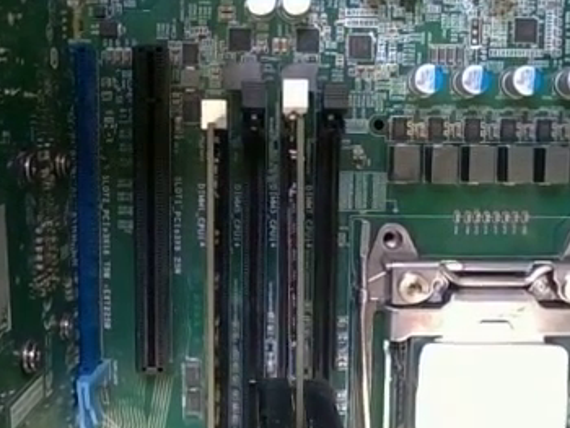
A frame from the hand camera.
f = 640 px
the thin green stick at (293, 262)–the surface at (385, 160) distance	39 mm
depth of the thin green stick at (293, 262)	180 mm
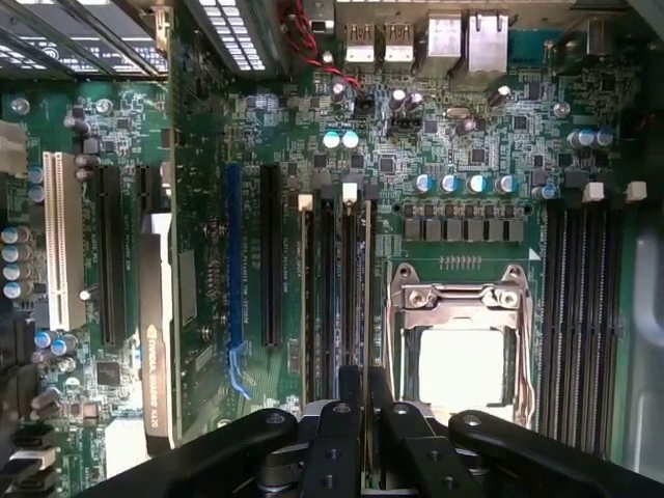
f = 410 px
the surface at (181, 63)–the processor socket at (463, 341) distance	173 mm
depth of the processor socket at (463, 341)	204 mm
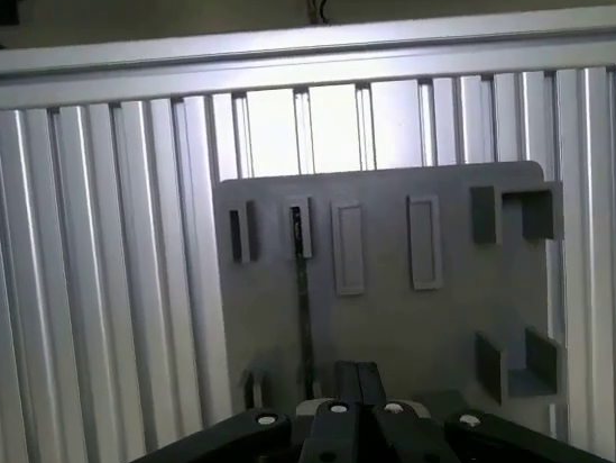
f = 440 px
the thin dark strip at (300, 302)–the surface at (122, 120) distance	165 mm
depth of the surface at (10, 404)	296 mm
